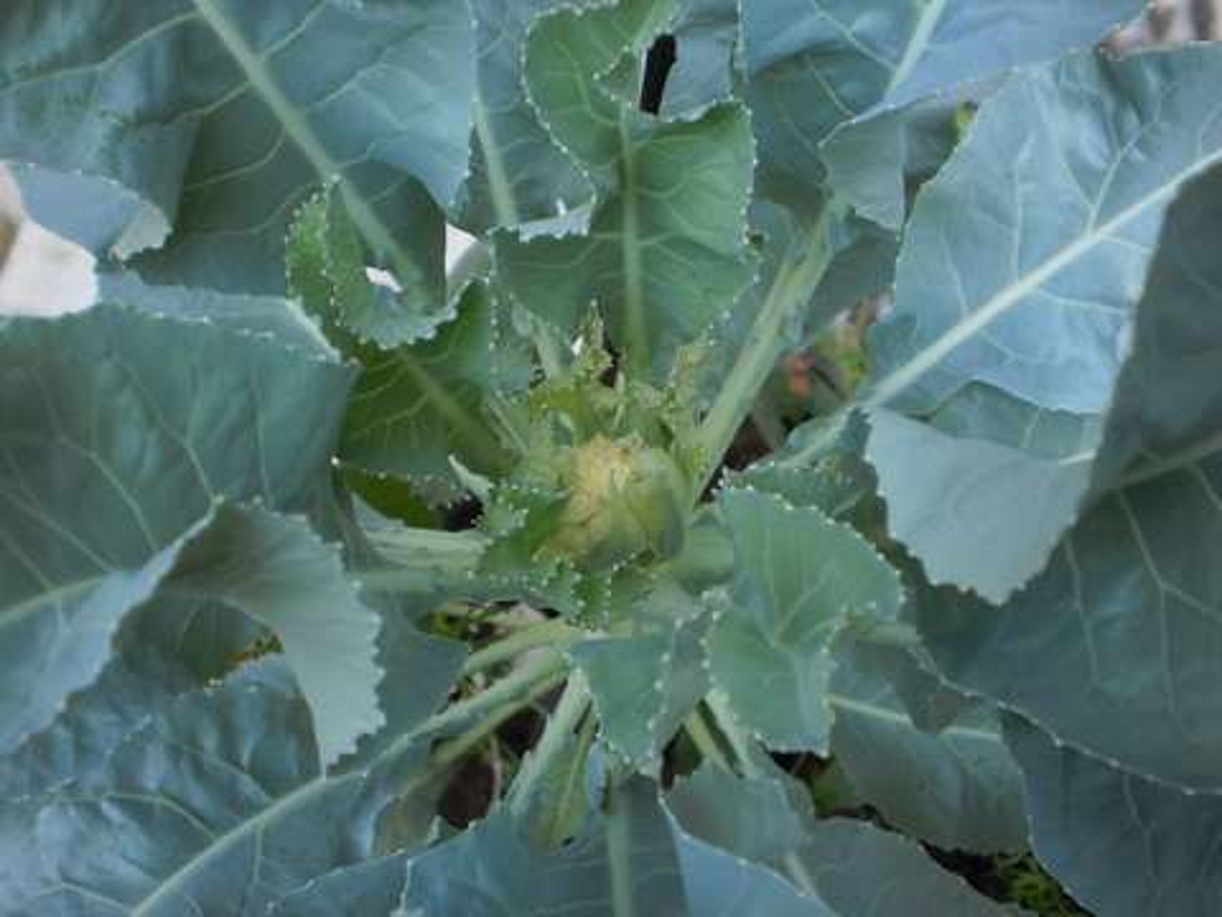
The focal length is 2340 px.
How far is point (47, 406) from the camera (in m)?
0.680
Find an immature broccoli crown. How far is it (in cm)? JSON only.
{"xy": [619, 503], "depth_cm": 82.0}
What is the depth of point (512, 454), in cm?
87.1
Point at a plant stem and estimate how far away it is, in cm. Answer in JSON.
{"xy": [765, 340], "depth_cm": 90.6}
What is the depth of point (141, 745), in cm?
81.6
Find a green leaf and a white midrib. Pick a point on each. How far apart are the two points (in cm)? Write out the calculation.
Green leaf: at (416, 375), depth ≈ 80.0 cm
White midrib: at (632, 255), depth ≈ 85.0 cm
Gap across the image ≈ 8.7 cm
Depth gap = 85.0 − 80.0 = 5.0 cm
Straight-line distance = √(gap across the image² + depth gap²) = √(8.7² + 5.0²) = 10.0 cm
